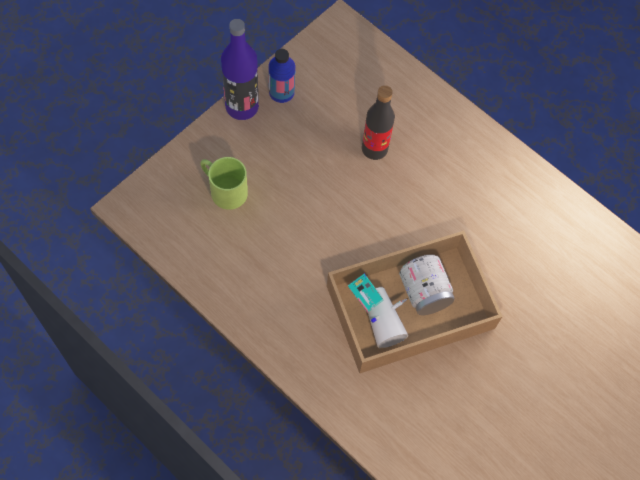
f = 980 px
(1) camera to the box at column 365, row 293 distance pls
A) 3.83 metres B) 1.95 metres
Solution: B
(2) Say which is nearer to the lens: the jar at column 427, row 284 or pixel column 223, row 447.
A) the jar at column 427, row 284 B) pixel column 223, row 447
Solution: A
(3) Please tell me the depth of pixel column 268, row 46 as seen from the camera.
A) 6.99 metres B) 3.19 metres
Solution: B
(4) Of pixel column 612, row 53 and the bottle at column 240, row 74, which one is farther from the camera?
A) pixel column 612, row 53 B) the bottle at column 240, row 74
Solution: A
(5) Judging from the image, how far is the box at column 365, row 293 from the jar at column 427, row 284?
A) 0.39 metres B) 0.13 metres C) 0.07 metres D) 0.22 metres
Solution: B
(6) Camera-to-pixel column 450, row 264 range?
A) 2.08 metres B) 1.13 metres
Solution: A
